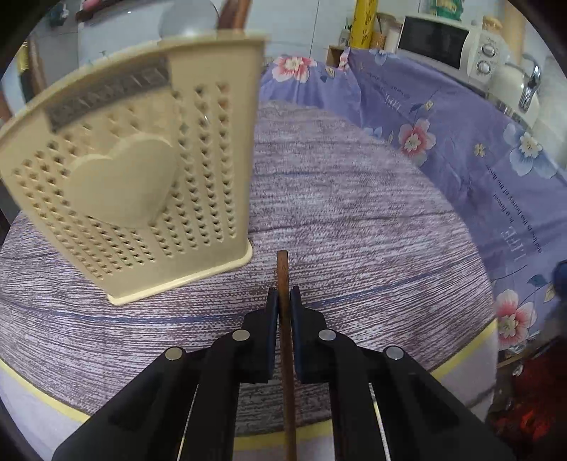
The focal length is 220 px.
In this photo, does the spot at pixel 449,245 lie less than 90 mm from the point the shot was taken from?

no

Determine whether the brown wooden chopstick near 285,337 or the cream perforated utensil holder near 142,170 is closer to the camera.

The cream perforated utensil holder, by the look of it.

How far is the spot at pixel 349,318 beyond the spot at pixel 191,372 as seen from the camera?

That's about 84 mm.

